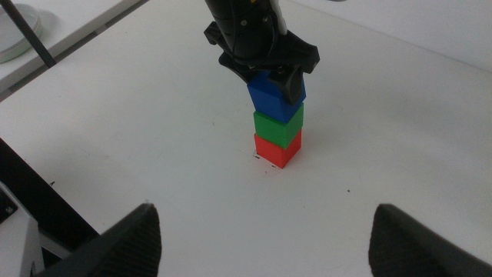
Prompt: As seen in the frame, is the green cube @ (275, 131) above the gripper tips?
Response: Yes.

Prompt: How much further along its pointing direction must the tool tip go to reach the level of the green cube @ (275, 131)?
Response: Estimated 13.2 inches.

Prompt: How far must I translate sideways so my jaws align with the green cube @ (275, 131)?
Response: 1.2 inches right, more or less.

